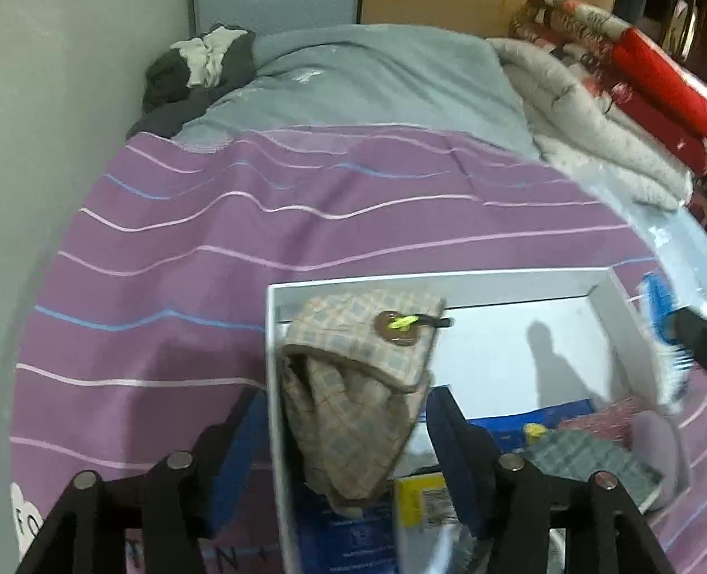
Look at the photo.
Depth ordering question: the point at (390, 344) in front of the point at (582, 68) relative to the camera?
yes
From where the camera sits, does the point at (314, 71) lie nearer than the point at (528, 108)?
yes
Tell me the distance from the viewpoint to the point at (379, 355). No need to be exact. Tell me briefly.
The estimated depth of the point at (379, 355) from the camera is 6 in.
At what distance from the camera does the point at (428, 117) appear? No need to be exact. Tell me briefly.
The camera sees the point at (428, 117) at a depth of 18 in.
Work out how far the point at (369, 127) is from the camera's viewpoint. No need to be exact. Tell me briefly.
In camera coordinates, the point at (369, 127) has a depth of 13 in.
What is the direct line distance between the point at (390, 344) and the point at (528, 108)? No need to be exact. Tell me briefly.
Measured point to point, the point at (390, 344) and the point at (528, 108) are 28 in apart.
